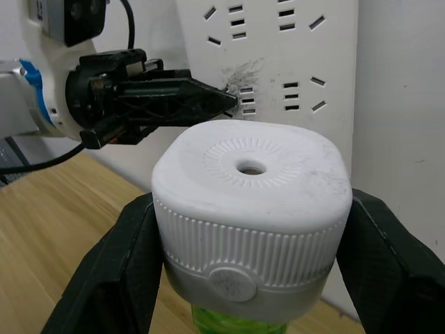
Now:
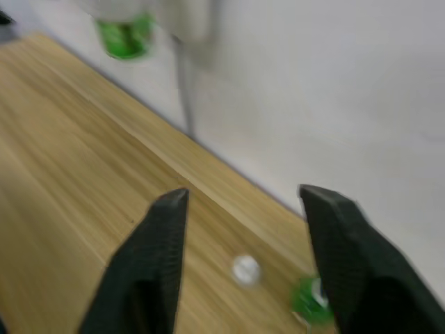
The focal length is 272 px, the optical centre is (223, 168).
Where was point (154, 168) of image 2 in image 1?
hidden
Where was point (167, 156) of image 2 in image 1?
hidden
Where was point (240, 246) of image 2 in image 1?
out of view
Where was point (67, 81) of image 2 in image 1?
[114, 198]
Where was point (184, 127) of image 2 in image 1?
hidden
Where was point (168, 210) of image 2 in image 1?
on the gripper
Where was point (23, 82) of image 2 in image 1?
[70, 203]
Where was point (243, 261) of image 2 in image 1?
out of view
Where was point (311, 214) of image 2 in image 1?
on the gripper
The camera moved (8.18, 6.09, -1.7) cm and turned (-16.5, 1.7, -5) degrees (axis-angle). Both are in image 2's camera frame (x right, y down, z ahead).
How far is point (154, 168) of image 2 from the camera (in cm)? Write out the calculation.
Same point in image 1: hidden, so can't triangulate
Depth ≈ 39.8 cm
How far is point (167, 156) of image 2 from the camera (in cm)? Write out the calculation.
Same point in image 1: hidden, so can't triangulate
Depth ≈ 41.0 cm
